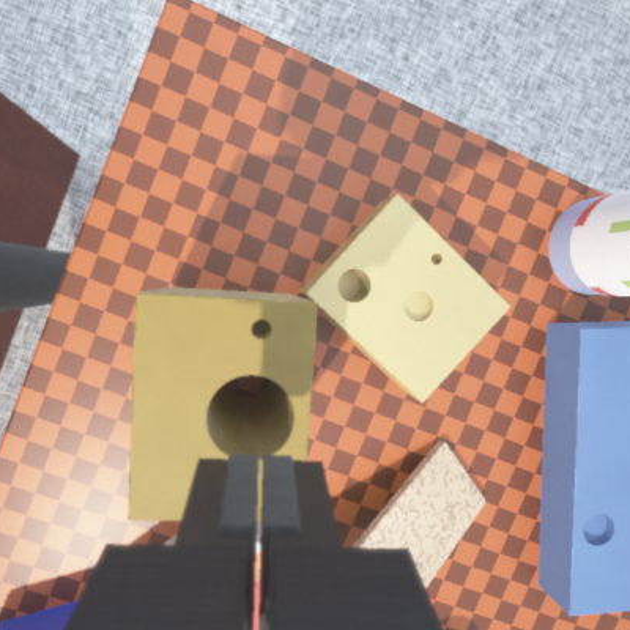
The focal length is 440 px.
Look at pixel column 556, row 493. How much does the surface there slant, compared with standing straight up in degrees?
0 degrees.
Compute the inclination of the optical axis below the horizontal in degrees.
79 degrees.
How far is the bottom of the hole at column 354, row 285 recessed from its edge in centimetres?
2 centimeters.
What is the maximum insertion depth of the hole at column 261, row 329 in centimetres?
1 centimeter.
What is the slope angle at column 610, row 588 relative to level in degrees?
0 degrees.
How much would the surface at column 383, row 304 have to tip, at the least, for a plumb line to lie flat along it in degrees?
90 degrees.
